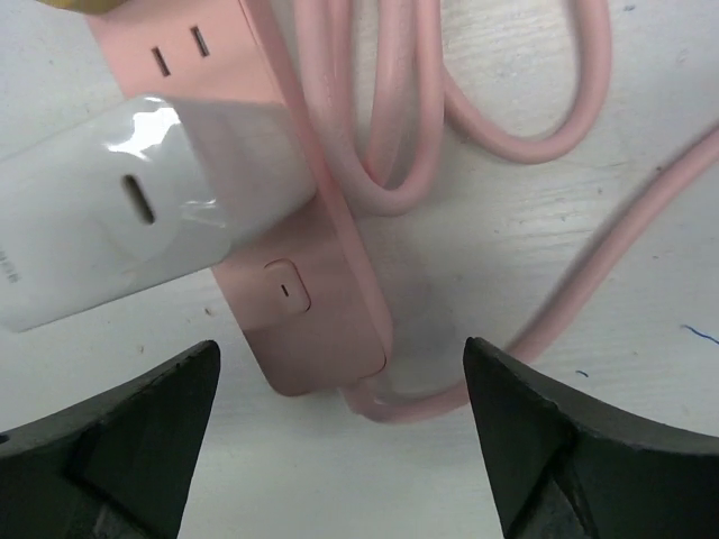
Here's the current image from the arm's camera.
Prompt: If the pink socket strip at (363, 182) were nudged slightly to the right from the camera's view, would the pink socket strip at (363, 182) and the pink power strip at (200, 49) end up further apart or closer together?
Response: further apart

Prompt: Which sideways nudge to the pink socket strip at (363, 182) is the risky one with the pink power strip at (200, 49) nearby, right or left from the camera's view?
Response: left

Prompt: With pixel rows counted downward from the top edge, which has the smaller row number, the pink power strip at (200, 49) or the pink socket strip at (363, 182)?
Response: the pink power strip

